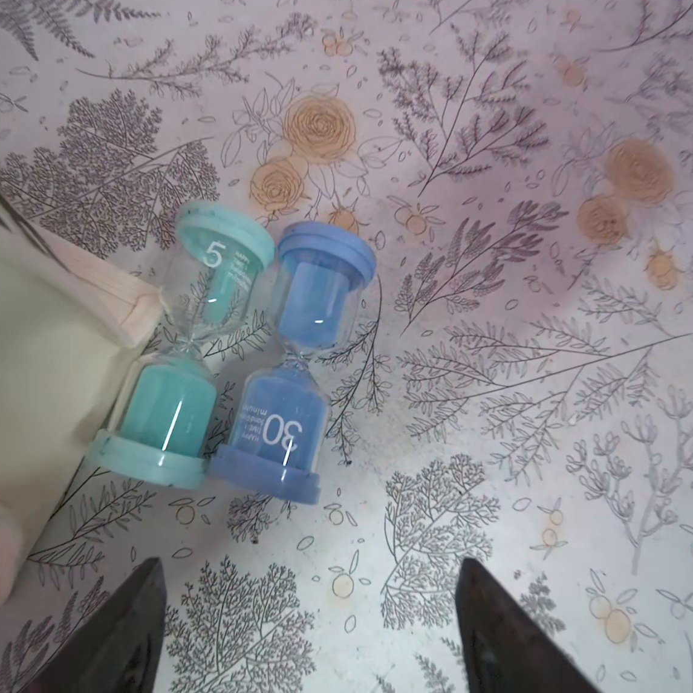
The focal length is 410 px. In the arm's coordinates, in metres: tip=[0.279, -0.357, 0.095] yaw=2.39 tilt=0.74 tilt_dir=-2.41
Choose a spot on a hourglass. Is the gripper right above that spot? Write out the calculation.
Hourglass: pixel (146, 444)
Going straight down, the gripper lands at: (301, 523)
Offset right in the picture: about -0.055 m
Offset up in the picture: about 0.029 m
Picture right, in the arm's axes = (cos(yaw), sin(yaw)) = (cos(2.39), sin(2.39)) = (-0.731, 0.683)
Picture up, in the arm's axes = (-sin(yaw), cos(yaw)) = (-0.683, -0.731)
Move = offset right * picture right + offset up * picture up = -0.055 * (-0.731, 0.683) + 0.029 * (-0.683, -0.731) = (0.020, -0.059) m
Goal = tip + move = (0.279, -0.357) + (0.020, -0.059) = (0.299, -0.416) m
Distance to move = sqrt(0.020^2 + (-0.059)^2) = 0.062 m
Lined up (within 0.02 m)? 0.062 >= 0.02, so no
